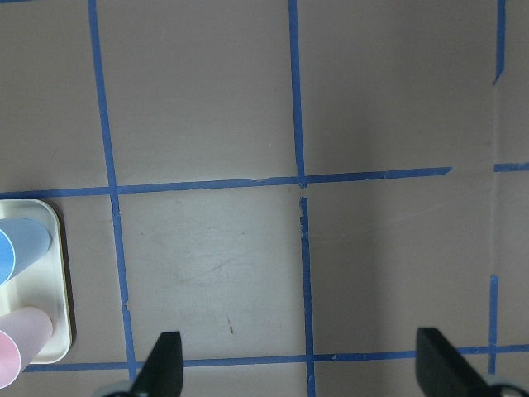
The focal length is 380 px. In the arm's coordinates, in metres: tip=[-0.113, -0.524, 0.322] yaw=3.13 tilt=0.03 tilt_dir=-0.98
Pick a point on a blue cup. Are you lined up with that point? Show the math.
Blue cup: pixel (21, 249)
Where the gripper would land: (282, 221)
Gap right in the image ≈ -0.295 m
Gap up in the image ≈ -0.014 m
Image right, in the arm's axes = (cos(yaw), sin(yaw)) = (cos(3.13), sin(3.13)) = (-1.000, 0.012)
Image up, in the arm's axes = (-sin(yaw), cos(yaw)) = (-0.012, -1.000)
Move = gap right · image right + gap up · image up = -0.295 · (-1.000, 0.012) + (-0.014) · (-0.012, -1.000) = (0.295, 0.010) m
Goal = tip + move = (-0.113, -0.524) + (0.295, 0.010) = (0.182, -0.514) m
Length of the move = √(0.295² + 0.010²) = 0.295 m
Lined up (within 0.02 m)? 0.295 ≥ 0.02, so no
